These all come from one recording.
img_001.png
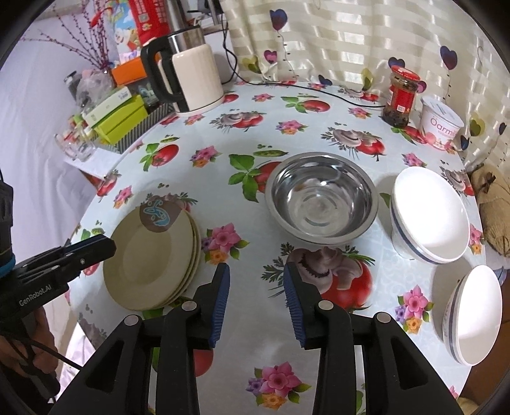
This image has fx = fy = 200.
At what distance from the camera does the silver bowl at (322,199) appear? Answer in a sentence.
The distance between the camera and the silver bowl at (322,199) comes out to 24.5 centimeters.
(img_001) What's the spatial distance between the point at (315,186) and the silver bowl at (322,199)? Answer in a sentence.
The estimated distance from the silver bowl at (322,199) to the point at (315,186) is 2.0 centimeters.
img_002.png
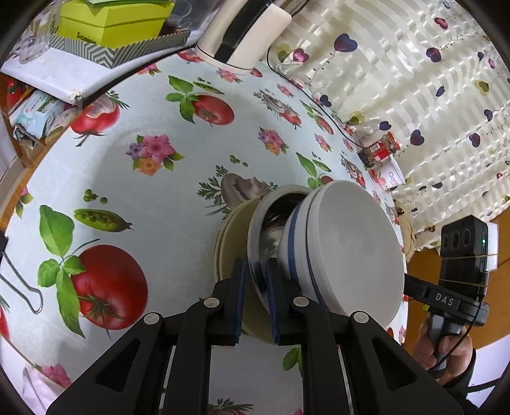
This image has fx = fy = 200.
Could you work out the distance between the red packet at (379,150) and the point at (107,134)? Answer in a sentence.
In the real scene, the red packet at (379,150) and the point at (107,134) are separated by 63.6 centimeters, point to point.
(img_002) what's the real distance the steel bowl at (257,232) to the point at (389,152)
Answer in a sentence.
The segment joining the steel bowl at (257,232) and the point at (389,152) has a length of 56.3 centimeters.
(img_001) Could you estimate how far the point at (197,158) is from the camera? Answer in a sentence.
The point at (197,158) appears at a camera distance of 33.4 centimeters.
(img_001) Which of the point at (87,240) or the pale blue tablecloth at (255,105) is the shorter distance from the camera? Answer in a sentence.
The point at (87,240) and the pale blue tablecloth at (255,105) differ in depth, and the closer of them is the point at (87,240).
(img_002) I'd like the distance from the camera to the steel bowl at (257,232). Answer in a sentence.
The steel bowl at (257,232) lies at roughly 13.2 centimeters from the camera.
